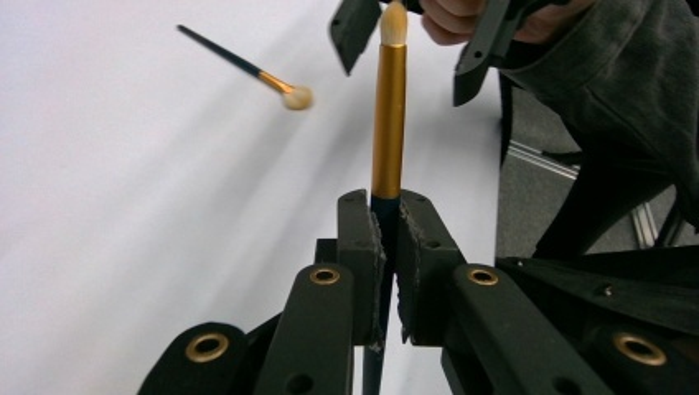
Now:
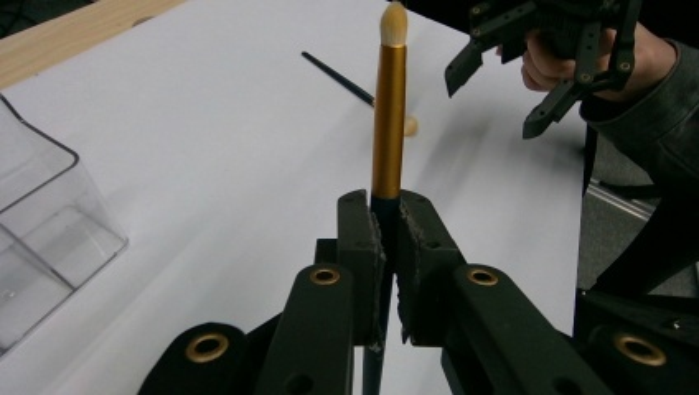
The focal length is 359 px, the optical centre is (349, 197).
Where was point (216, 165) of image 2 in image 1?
[46, 161]
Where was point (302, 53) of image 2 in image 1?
[178, 26]
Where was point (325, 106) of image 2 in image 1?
[200, 82]
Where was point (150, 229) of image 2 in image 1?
out of view
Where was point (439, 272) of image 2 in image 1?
on the gripper
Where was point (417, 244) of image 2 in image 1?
on the gripper
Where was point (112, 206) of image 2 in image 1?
out of view
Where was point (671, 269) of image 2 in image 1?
[602, 225]
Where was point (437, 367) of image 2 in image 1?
hidden
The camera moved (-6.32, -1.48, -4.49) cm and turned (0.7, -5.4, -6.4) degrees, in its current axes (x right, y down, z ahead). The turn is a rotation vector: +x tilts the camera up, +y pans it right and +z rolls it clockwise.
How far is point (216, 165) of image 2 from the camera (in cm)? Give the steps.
In image 1: (46, 161)
Lens distortion: small
Without the rotation = (46, 161) rotated by (-0.7, 5.4, 6.4) degrees = (105, 138)
Disparity in x = 105 - 216 = -111 px
Pixels from centre = 105 - 349 = -244 px
Depth = (focal length × move right - pixels from centre × move ahead) / disparity = (359 × (-6.32) - (-244) × (-4.49)) / (-111) = (-2268.88 - 1095.56) / (-111) = -3364.44 / (-111) = 30.3 cm
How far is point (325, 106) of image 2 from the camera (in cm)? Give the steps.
In image 1: (200, 82)
Lens distortion: small
Without the rotation = (200, 82) rotated by (-0.7, 5.4, 6.4) degrees = (252, 77)
Disparity in x = 252 - 325 = -73 px
Pixels from centre = 252 - 349 = -97 px
Depth = (focal length × move right - pixels from centre × move ahead) / disparity = (359 × (-6.32) - (-97) × (-4.49)) / (-73) = (-2268.88 - 435.53) / (-73) = -2704.41 / (-73) = 37.0 cm
